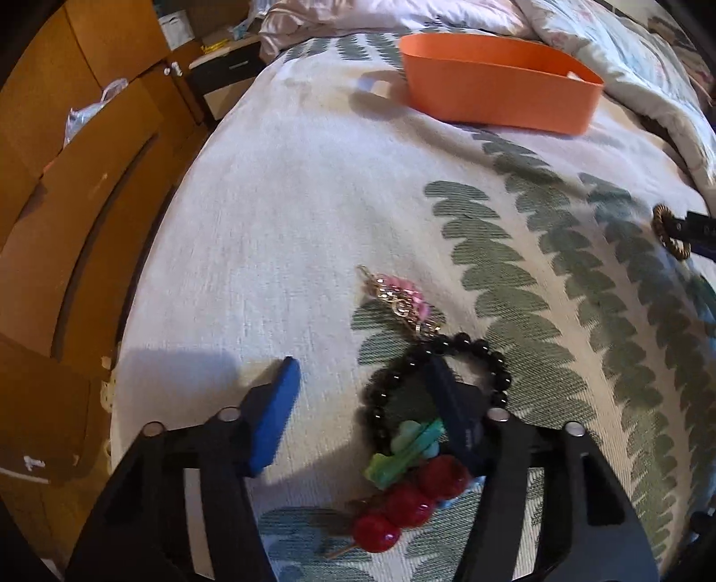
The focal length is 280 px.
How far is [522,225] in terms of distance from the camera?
5.97 inches

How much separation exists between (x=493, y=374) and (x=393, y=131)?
0.632 feet

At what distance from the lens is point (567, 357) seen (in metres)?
0.108

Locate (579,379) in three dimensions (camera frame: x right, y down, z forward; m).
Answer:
(0.111, 0.044, 0.101)

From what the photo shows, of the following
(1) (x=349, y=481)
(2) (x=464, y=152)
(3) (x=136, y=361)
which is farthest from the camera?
(2) (x=464, y=152)

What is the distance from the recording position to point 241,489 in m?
0.048

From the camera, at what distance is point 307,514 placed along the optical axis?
0.089 meters

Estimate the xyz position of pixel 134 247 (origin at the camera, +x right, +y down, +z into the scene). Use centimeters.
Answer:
(-70.0, -14.0, 64.6)

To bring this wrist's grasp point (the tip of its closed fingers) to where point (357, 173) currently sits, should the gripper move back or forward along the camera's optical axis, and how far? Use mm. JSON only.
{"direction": "forward", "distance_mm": 45}

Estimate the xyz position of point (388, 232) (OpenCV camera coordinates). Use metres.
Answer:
(0.016, -0.033, 0.151)

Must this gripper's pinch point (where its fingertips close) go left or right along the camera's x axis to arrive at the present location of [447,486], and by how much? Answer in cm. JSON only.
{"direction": "right", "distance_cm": 3.2}

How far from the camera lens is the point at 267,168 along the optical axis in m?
0.190

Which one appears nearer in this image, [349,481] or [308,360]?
[349,481]

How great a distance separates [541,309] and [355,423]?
0.361ft

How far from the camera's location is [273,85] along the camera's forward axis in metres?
0.299

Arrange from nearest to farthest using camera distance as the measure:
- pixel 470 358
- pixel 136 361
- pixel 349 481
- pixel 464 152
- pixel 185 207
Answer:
pixel 349 481 < pixel 470 358 < pixel 136 361 < pixel 464 152 < pixel 185 207

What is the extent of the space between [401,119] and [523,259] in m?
0.154

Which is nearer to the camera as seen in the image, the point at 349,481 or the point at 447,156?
the point at 349,481

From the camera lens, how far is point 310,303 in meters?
0.135

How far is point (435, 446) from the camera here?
97 millimetres

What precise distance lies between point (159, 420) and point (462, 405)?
0.513 feet

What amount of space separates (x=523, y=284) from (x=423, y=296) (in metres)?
0.059

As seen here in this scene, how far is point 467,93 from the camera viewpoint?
0.554 feet

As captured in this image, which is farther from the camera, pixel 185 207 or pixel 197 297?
pixel 185 207

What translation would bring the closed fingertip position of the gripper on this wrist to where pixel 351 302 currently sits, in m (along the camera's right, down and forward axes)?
(-0.004, -0.030, 0.004)

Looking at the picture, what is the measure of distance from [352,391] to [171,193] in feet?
3.530

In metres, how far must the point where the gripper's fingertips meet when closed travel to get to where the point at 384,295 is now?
0.035
